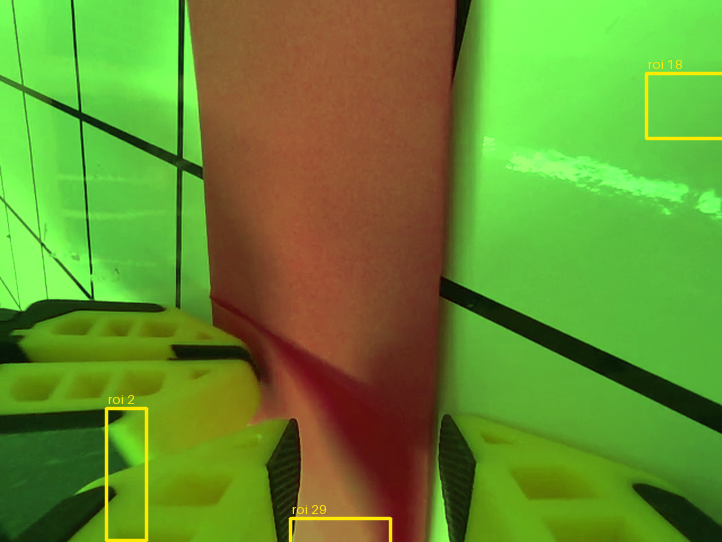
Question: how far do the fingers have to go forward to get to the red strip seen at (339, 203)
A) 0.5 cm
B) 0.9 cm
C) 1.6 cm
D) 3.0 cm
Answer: D) 3.0 cm

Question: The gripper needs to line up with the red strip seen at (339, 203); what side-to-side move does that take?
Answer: Left 0.7 cm

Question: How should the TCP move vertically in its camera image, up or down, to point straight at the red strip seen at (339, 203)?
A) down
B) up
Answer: B) up

